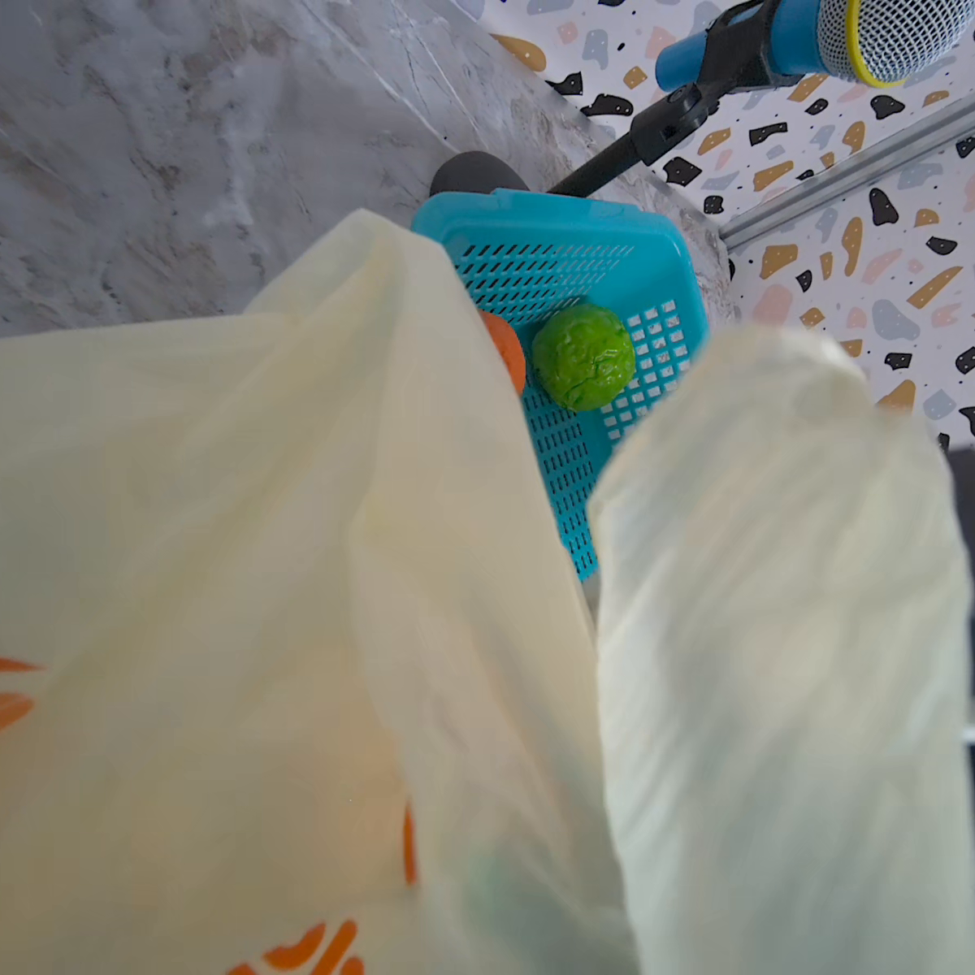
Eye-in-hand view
Operator: Before I pick it up, is the green fruit at (582, 358) wider than 50 mm?
Robot: Yes
Operator: Do you think the green fruit at (582, 358) or the basket at (611, 228) is closer to the camera?
Robot: The basket
